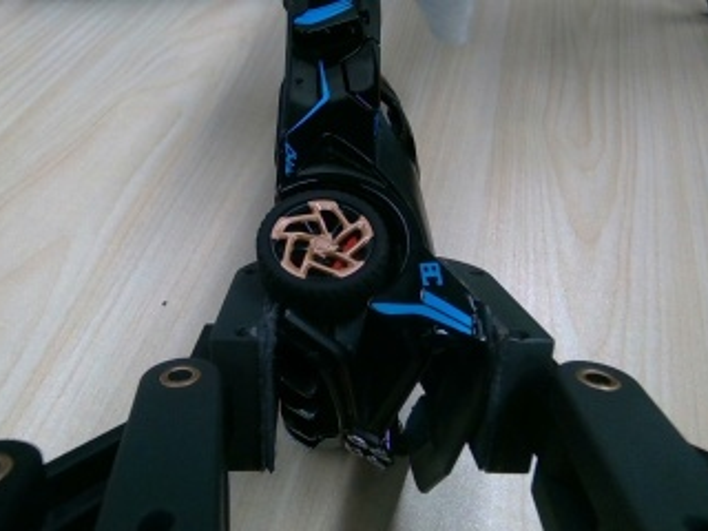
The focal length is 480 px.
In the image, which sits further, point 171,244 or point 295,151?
point 171,244

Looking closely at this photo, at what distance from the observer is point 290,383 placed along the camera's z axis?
86 millimetres

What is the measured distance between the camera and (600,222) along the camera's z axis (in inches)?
6.97

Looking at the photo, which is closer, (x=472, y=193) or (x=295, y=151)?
(x=295, y=151)

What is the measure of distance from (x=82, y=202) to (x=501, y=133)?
0.533ft

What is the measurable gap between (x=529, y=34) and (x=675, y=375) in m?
0.180

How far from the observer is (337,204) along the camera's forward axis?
89mm

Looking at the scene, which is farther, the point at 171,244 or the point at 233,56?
the point at 233,56

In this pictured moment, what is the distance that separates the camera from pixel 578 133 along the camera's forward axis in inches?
8.06

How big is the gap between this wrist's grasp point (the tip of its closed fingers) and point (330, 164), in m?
0.032

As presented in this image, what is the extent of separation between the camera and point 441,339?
7.8 cm

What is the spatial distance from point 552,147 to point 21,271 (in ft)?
0.650

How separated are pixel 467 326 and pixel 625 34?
0.812 ft

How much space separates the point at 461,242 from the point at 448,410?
93 millimetres

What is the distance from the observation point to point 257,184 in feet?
0.568

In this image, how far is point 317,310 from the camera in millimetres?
82

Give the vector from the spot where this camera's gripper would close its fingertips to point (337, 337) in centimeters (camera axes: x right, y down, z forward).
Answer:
(-0.3, 0.5, -3.2)

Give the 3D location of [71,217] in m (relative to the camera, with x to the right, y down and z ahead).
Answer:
(-0.097, -0.016, 0.157)

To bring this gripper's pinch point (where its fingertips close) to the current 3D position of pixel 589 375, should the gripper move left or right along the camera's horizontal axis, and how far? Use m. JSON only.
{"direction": "right", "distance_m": 0.033}

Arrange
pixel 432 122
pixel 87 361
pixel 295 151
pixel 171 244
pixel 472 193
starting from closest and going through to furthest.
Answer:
pixel 295 151 → pixel 87 361 → pixel 171 244 → pixel 472 193 → pixel 432 122

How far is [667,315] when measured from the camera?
157mm

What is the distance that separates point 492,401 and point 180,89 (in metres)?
0.186

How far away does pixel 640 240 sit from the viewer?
174 mm

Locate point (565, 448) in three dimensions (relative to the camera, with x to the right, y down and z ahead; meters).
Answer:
(0.028, 0.025, 0.067)

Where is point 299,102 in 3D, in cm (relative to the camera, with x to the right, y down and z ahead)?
(-1.3, -3.8, 11.0)

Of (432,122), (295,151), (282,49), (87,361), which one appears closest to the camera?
(295,151)

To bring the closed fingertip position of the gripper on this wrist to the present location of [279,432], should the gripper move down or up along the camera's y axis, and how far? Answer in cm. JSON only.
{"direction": "down", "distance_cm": 3.5}
